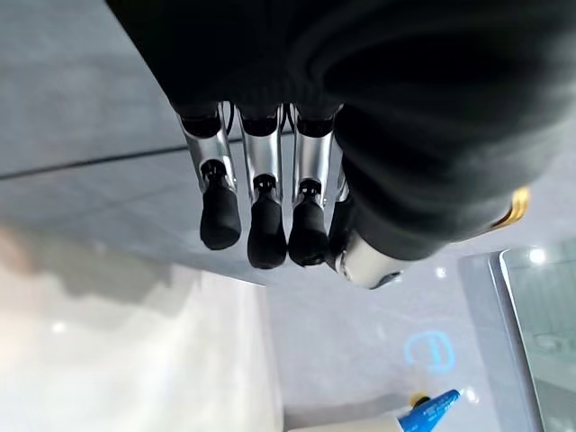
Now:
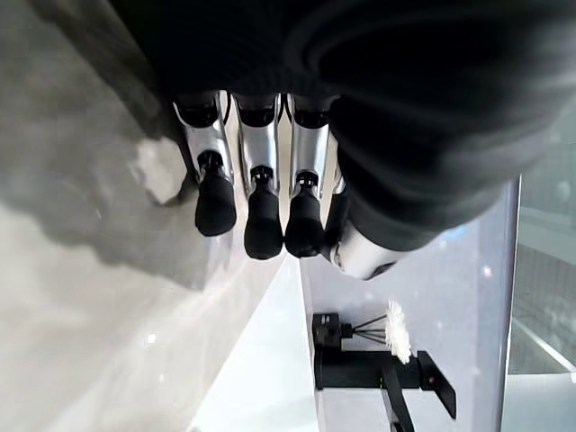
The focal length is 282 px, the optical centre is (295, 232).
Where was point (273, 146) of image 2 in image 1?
moved
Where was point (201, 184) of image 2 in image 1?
moved
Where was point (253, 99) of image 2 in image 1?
on the gripper
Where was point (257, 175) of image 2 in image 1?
moved
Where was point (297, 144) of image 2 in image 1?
moved
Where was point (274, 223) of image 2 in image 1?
moved
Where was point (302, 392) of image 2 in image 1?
out of view
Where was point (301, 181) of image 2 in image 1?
moved
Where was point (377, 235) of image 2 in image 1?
on the gripper
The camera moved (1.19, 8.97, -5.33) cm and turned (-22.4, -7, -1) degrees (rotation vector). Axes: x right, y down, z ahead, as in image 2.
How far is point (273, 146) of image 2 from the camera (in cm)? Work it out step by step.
Same point in image 1: it moved, so can't triangulate
Depth by eye: about 12.9 cm
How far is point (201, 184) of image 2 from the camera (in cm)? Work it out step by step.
Same point in image 1: it moved, so can't triangulate
Depth by eye: about 12.2 cm
